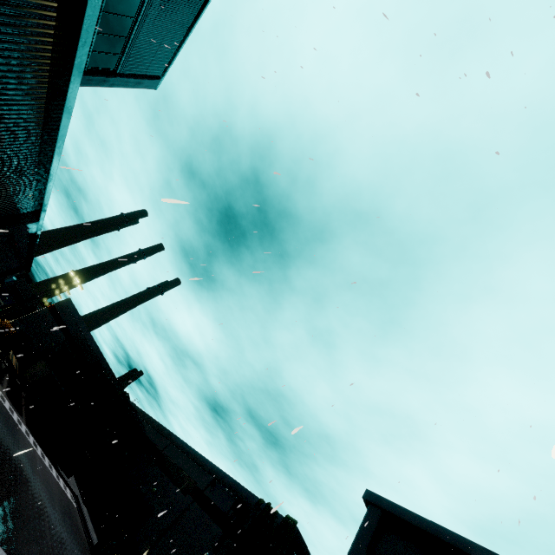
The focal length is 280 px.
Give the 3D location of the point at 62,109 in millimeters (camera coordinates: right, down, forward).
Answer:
(-2000, -1564, 2586)

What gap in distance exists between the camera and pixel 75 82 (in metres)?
2.29

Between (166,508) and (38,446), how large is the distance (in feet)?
48.4

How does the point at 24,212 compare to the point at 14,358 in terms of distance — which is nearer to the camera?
the point at 24,212

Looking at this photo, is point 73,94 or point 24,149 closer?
point 73,94

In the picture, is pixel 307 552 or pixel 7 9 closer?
pixel 7 9

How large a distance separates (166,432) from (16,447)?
802 inches

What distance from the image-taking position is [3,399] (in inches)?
1041

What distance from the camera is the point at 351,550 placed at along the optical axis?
61.1ft

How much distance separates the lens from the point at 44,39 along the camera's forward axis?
6.98 ft

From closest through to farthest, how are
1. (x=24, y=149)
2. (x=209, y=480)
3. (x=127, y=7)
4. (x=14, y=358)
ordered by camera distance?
1. (x=24, y=149)
2. (x=127, y=7)
3. (x=209, y=480)
4. (x=14, y=358)

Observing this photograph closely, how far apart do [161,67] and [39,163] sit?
16.0 m

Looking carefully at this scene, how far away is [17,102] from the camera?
8.70 ft

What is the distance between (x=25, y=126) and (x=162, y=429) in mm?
45867

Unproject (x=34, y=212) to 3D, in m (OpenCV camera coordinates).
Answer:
(-4.86, -1.31, 5.54)

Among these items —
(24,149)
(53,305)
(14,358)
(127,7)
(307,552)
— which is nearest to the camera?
(24,149)

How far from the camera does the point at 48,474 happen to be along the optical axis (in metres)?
25.1

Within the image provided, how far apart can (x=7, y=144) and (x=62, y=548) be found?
2534cm

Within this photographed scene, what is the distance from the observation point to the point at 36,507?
17.2m

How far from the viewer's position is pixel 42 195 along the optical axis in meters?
4.49

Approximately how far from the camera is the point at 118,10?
1148 cm

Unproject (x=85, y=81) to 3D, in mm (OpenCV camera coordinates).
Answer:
(-9772, -9992, 14117)

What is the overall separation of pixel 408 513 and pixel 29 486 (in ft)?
83.6
